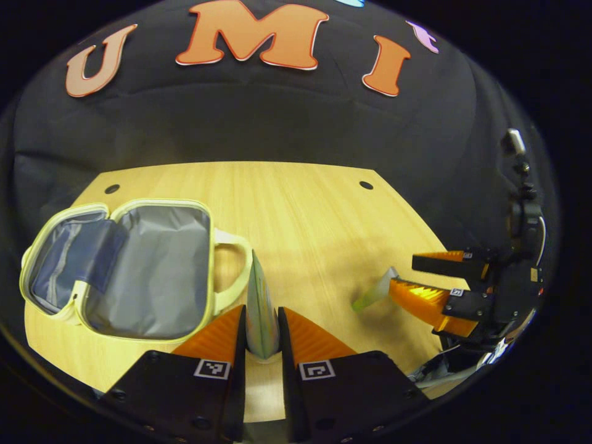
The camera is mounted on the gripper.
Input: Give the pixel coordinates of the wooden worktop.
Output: (x=313, y=209)
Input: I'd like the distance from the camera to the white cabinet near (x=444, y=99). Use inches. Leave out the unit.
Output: Not in view
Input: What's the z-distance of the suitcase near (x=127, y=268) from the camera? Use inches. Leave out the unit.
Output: 10.4
